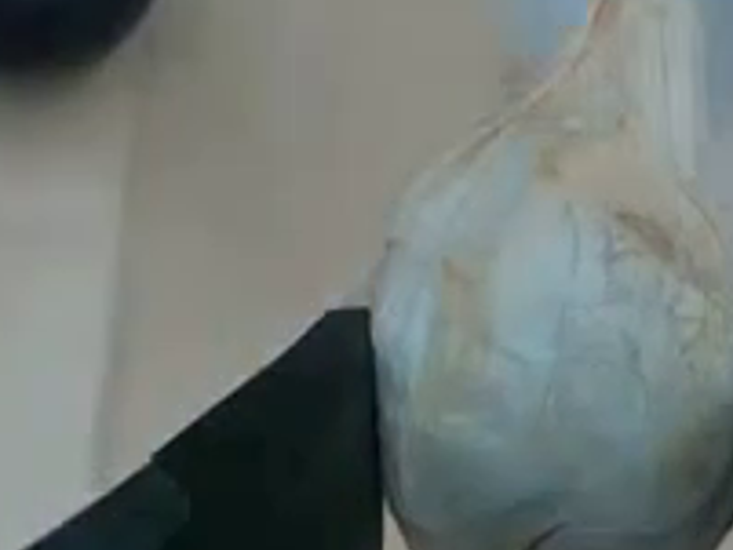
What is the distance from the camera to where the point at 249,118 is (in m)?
0.296

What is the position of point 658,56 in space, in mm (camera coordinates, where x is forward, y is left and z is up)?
(115, -29, 22)

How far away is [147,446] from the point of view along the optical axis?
266 millimetres

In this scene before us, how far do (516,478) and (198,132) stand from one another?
212 mm

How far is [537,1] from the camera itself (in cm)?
31.2

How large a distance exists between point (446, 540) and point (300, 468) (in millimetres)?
26

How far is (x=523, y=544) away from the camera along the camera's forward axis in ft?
0.316

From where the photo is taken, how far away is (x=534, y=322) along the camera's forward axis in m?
0.095

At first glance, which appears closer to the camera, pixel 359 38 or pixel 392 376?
pixel 392 376

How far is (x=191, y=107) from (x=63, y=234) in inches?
1.74

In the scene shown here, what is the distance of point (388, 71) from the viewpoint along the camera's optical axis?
0.302m

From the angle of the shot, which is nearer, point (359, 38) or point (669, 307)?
point (669, 307)

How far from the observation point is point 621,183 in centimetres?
10.3

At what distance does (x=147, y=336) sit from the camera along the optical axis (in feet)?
0.902

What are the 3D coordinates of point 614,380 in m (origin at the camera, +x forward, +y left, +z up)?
(0.093, -0.020, -0.008)

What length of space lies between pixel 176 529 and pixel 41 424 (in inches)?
8.18

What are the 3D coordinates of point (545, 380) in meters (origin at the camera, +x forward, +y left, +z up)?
(0.094, -0.014, -0.008)

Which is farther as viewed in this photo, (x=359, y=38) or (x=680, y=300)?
(x=359, y=38)

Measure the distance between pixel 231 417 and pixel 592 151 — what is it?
41 mm

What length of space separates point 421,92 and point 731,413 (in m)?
0.215

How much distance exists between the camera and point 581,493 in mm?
94
